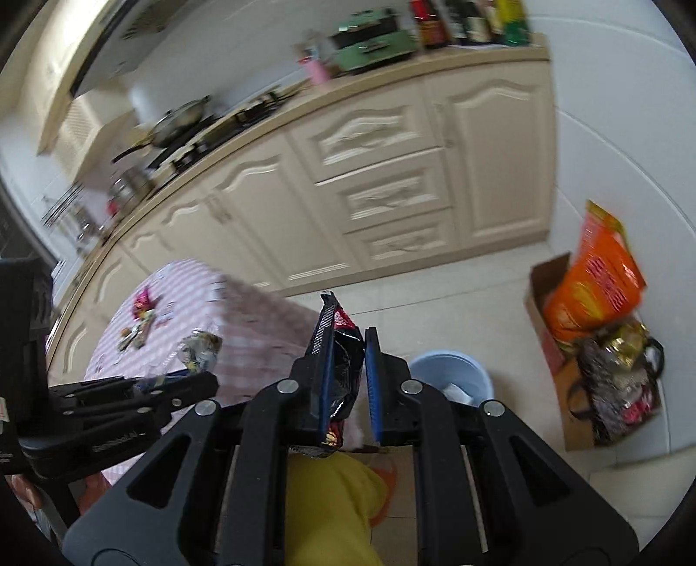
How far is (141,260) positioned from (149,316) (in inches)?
46.45

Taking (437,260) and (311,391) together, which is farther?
(437,260)

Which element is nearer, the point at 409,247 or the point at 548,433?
the point at 548,433

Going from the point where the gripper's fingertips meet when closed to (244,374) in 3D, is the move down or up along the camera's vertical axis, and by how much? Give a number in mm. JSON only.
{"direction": "down", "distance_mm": 77}

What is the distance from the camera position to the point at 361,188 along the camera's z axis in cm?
82.5

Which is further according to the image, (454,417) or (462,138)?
(462,138)

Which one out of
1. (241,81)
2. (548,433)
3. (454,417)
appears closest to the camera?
(454,417)

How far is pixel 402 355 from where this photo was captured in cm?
90.2

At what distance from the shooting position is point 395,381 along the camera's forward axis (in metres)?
0.082

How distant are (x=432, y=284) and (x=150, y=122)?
1.789 meters

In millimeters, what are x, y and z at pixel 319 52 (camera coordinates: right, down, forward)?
(-127, -891, 847)

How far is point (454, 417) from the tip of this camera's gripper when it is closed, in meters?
0.073

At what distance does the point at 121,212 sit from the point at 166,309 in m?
1.584

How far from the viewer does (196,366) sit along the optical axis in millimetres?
157

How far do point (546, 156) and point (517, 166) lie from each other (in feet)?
0.385

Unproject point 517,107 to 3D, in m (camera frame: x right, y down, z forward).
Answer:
(0.473, -0.453, 0.550)

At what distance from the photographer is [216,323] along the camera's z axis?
0.275m

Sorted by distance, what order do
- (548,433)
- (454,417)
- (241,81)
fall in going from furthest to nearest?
(241,81)
(548,433)
(454,417)

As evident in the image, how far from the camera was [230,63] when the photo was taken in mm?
913

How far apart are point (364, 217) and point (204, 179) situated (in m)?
0.587

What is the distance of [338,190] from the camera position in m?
0.834

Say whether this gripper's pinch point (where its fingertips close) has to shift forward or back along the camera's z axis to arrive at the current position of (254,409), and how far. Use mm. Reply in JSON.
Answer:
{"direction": "back", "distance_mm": 62}

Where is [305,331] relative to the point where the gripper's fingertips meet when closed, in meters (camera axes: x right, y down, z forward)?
(-0.080, 0.075, 0.333)

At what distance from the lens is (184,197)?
87.1 centimetres

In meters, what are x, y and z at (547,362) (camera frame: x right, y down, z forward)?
(0.622, 0.300, 0.643)

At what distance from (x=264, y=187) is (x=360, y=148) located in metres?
0.345

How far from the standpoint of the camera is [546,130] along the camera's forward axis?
57.9cm
